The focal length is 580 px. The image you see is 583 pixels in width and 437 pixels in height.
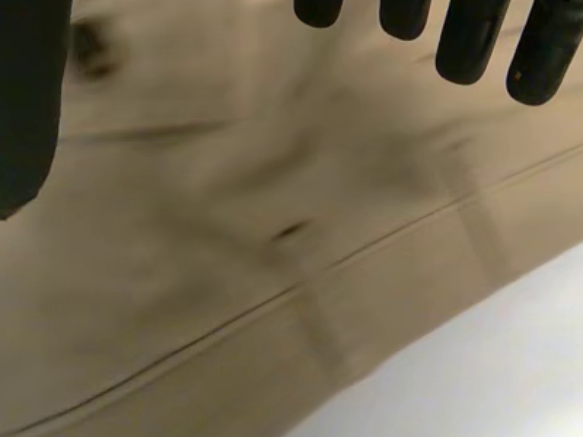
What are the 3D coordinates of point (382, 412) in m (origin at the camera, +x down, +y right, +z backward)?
(0.069, 0.033, -0.209)

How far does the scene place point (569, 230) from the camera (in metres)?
0.259

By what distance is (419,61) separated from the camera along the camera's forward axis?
0.738 feet

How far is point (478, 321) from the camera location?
232 millimetres

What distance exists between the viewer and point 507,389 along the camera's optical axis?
0.746 ft

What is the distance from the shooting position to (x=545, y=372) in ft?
0.773

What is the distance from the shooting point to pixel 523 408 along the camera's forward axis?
0.228 metres

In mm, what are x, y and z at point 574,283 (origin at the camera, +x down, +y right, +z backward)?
(29, 127, -254)

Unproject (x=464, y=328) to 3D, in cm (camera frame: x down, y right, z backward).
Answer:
(4.4, 6.9, -22.9)

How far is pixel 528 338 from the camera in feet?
0.779

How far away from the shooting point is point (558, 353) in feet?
0.788

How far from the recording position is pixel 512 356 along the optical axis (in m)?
0.232
